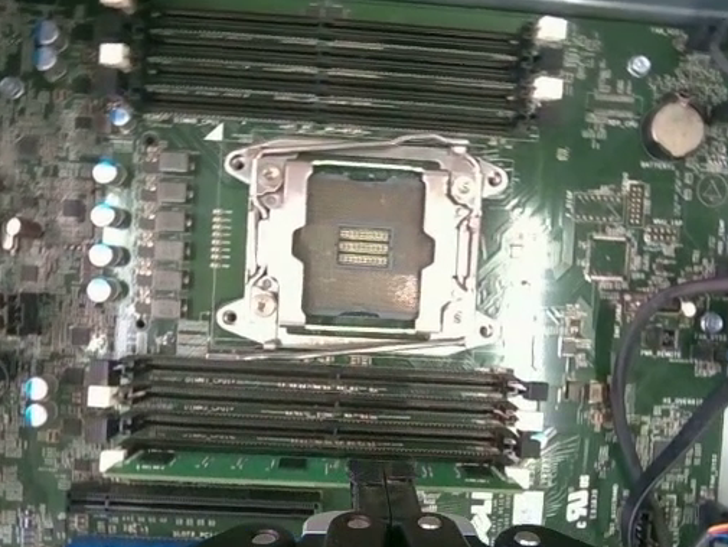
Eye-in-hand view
From where the picture was taken, pixel (374, 409) is about 0.207 m away.
The picture puts pixel (62, 349) at a depth of 0.205 m.
The vector from pixel (268, 518) to pixel (374, 409) has a length of 0.057 m.
Looking through the camera, pixel (229, 150) is about 0.210 m away.
